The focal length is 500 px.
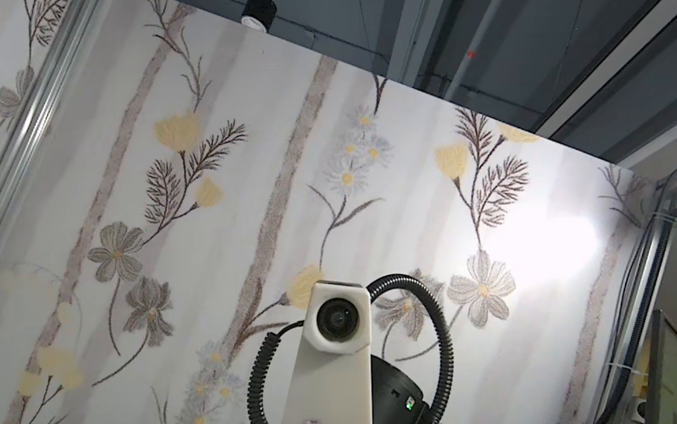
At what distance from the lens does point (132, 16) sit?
36.66 inches

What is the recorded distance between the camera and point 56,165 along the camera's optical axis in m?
0.850

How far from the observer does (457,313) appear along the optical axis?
0.819 metres

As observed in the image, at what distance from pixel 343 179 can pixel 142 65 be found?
1.335 ft

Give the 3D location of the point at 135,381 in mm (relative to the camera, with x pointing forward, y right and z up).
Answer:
(761, -331, -259)

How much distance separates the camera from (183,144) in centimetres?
87.1

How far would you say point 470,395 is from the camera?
0.785 meters

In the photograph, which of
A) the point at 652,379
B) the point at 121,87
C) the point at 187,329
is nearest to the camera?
the point at 652,379

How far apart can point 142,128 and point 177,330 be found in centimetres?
33.7

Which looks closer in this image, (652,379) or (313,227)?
(652,379)

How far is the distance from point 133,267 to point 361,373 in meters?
0.656

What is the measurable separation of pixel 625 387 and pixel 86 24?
1.058 meters

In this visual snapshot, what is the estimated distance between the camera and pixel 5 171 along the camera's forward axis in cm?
82.3

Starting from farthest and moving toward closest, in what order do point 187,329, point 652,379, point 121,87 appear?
point 121,87 → point 187,329 → point 652,379

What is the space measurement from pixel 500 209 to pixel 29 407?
2.738 feet

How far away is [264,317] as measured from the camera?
800 mm

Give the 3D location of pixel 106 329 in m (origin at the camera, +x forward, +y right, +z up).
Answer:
(0.781, -0.385, -0.183)

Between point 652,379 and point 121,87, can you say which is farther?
point 121,87

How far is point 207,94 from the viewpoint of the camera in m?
0.898

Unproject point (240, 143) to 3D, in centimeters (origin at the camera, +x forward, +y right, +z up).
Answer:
(87.7, -17.2, 10.5)

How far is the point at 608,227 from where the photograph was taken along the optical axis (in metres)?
0.871

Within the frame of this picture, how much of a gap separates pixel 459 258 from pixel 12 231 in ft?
2.486

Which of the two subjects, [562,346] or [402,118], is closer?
[562,346]
